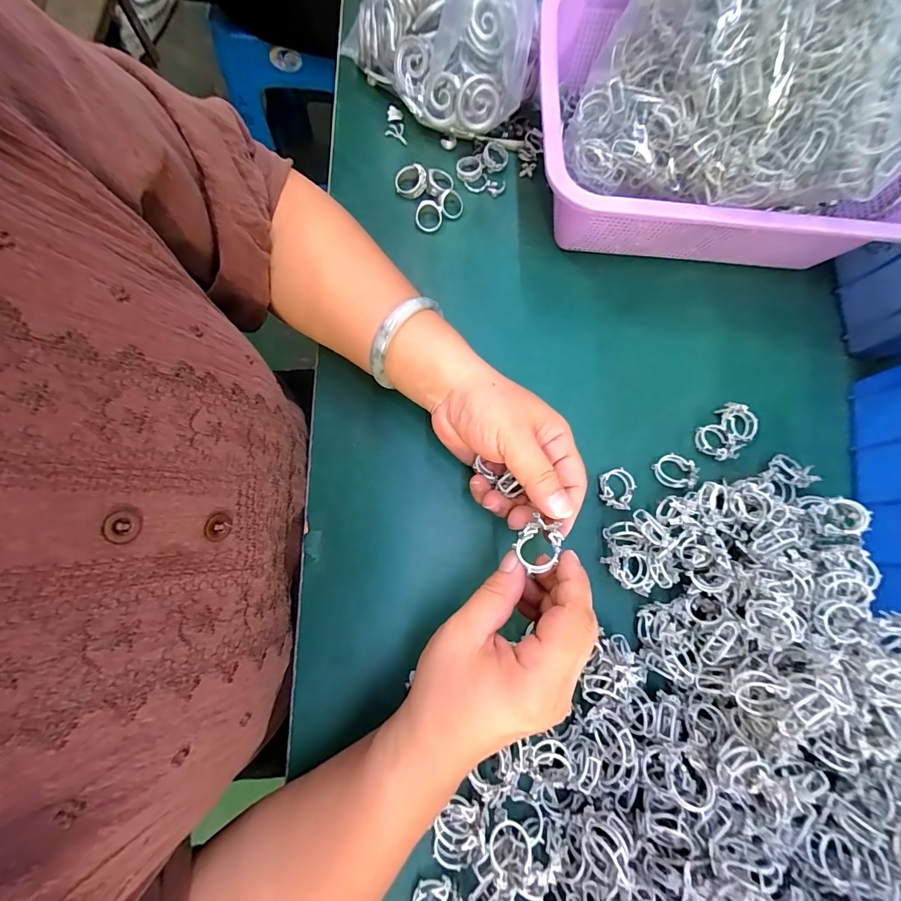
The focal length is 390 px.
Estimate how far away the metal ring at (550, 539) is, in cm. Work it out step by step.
Edge pixels: (554, 521), (530, 575)
Real size ≈ 3.4 cm
Size in the image = √((554 − 530)² + (575 − 521)²) = 59 px
Depth = focal length × real size ÷ size in the image = 390 × 3.4 ÷ 59 = 22.5 cm
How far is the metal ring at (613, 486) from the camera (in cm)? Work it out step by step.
Edge pixels: (617, 468), (617, 510)
Real size ≈ 3.2 cm
Size in the image = 510 − 468 = 42 px
Depth = focal length × real size ÷ size in the image = 390 × 3.2 ÷ 42 = 29.7 cm
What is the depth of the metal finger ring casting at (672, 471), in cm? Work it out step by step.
Edge pixels: (652, 469), (699, 469)
Real size ≈ 3.7 cm
Size in the image = 699 − 652 = 47 px
Depth = focal length × real size ÷ size in the image = 390 × 3.7 ÷ 47 = 30.7 cm
